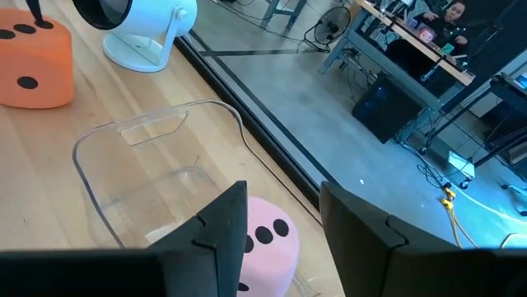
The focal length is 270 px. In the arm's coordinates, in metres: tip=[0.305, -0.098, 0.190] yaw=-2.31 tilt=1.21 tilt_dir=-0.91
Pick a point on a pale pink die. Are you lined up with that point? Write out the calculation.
Pale pink die: at (272, 246)
Going straight down, the gripper lands: below the picture
Gap right in the picture ≈ 0.055 m
Gap up in the picture ≈ 0.045 m
Picture right, in the arm's axes = (cos(yaw), sin(yaw)) = (cos(-2.31), sin(-2.31)) = (-0.674, -0.739)
Picture up, in the arm's axes = (-sin(yaw), cos(yaw)) = (0.739, -0.674)
Move = gap right * picture right + gap up * picture up = 0.055 * (-0.674, -0.739) + 0.045 * (0.739, -0.674) = (-0.004, -0.071) m
Target = tip + move = (0.305, -0.098) + (-0.004, -0.071) = (0.301, -0.169) m
Length of the move = sqrt((-0.004)^2 + (-0.071)^2) = 0.071 m
Lined up (within 0.02 m)? 0.071 >= 0.02, so no
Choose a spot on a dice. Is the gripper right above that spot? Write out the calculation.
Dice: at (35, 45)
Going straight down, the gripper lands: below the picture
Gap right in the picture ≈ -0.213 m
Gap up in the picture ≈ 0.202 m
Picture right, in the arm's axes = (cos(yaw), sin(yaw)) = (cos(-2.31), sin(-2.31)) = (-0.674, -0.739)
Picture up, in the arm's axes = (-sin(yaw), cos(yaw)) = (0.739, -0.674)
Move = gap right * picture right + gap up * picture up = -0.213 * (-0.674, -0.739) + 0.202 * (0.739, -0.674) = (0.293, 0.021) m
Target = tip + move = (0.305, -0.098) + (0.293, 0.021) = (0.598, -0.077) m
Length of the move = sqrt(0.293^2 + 0.021^2) = 0.294 m
Lined up (within 0.02 m)? 0.294 >= 0.02, so no
